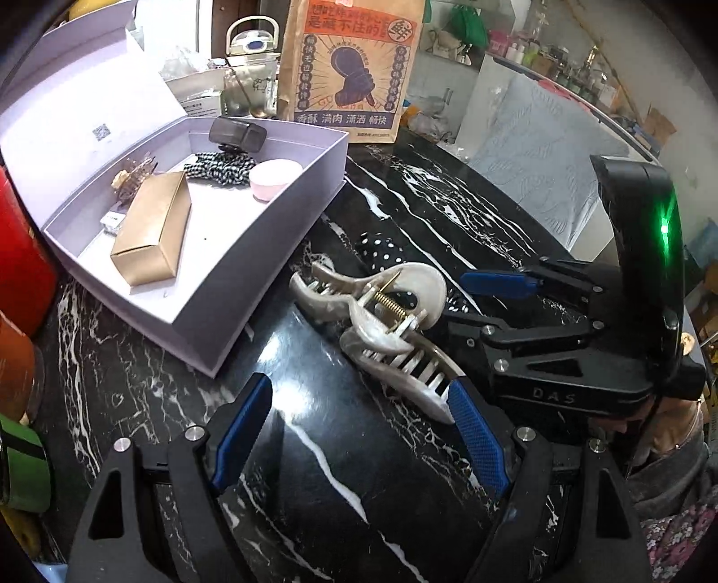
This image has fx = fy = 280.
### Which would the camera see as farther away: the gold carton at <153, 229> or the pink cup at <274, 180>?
the pink cup

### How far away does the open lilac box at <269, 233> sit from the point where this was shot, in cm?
about 15.7 cm

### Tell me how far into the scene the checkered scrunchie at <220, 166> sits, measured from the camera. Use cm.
about 22.0 cm

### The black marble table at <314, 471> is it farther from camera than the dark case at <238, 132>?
no

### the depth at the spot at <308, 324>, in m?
about 0.171 m

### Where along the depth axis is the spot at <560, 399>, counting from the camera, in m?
about 0.088 m

